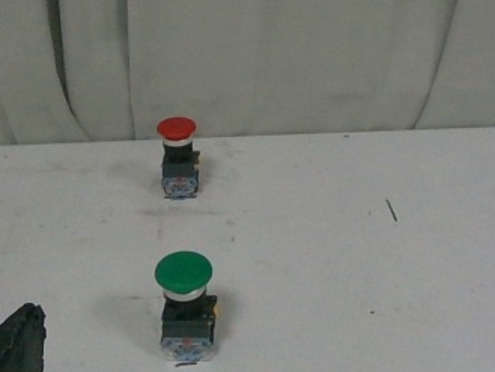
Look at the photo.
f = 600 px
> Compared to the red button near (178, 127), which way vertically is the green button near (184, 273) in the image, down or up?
Down.
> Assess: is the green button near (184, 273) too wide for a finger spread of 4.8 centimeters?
No.
